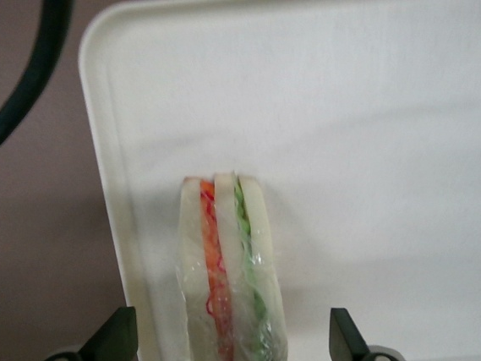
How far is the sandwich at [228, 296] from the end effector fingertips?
1.3 centimetres.
